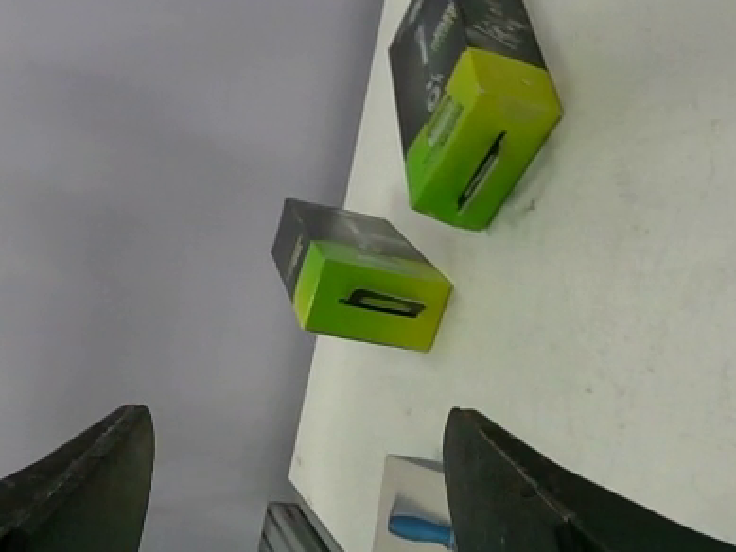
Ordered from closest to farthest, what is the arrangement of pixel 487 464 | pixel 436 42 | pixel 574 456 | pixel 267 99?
1. pixel 487 464
2. pixel 574 456
3. pixel 436 42
4. pixel 267 99

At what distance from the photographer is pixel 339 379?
2.390 feet

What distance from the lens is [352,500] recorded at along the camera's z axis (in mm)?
630

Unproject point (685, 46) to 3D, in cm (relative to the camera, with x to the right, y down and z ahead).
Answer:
(14.5, -10.5, 36.1)

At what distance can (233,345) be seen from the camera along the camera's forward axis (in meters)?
0.847

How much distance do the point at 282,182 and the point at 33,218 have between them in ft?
0.911

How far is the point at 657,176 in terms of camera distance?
1.176ft

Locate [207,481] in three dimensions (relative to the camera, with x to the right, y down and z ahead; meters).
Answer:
(-0.187, 0.239, 0.842)

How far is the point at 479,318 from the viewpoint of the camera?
0.489m

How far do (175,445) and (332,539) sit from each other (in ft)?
0.833

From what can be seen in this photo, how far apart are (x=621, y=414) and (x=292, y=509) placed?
0.533m

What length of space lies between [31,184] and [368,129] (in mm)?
364

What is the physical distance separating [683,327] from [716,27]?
0.441ft

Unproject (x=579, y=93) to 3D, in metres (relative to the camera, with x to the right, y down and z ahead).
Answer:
(0.118, -0.102, 0.436)

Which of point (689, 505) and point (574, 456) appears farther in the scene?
point (574, 456)

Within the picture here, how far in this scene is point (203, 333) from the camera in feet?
2.738

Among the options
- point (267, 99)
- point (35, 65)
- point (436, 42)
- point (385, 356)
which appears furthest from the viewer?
point (267, 99)

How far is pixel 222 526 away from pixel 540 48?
2.076 feet

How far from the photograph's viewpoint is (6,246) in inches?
30.00

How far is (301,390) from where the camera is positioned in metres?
0.877

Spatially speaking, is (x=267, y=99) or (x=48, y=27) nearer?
(x=48, y=27)

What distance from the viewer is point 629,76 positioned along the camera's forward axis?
0.396 metres

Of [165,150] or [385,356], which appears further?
[165,150]
